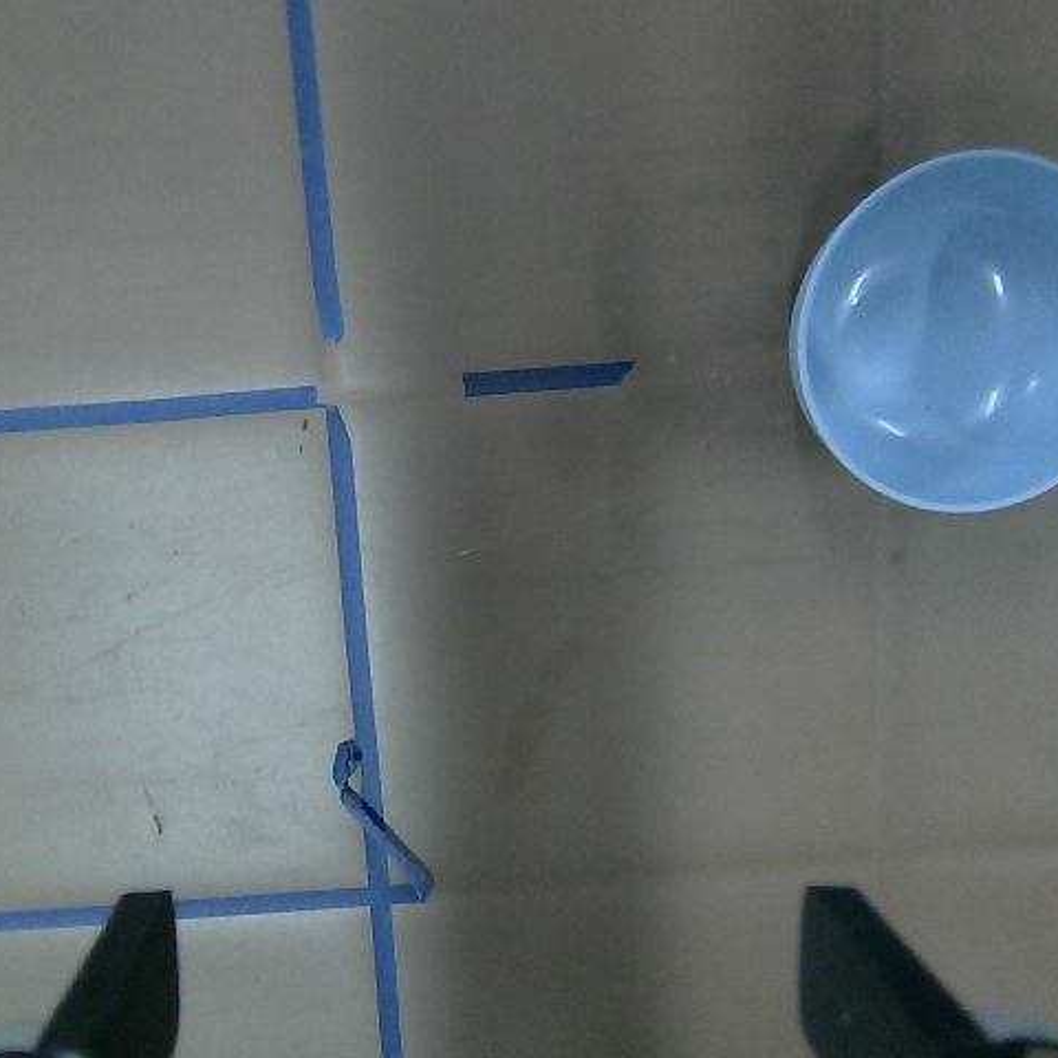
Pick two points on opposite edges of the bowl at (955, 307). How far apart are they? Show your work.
Actual size ≈ 13.5 cm
Opposite edges: (953, 155), (953, 512)
Size in the image = 512 − 155 = 357 px
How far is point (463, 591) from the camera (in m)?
0.461
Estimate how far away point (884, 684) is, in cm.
46.9
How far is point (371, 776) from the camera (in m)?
0.478
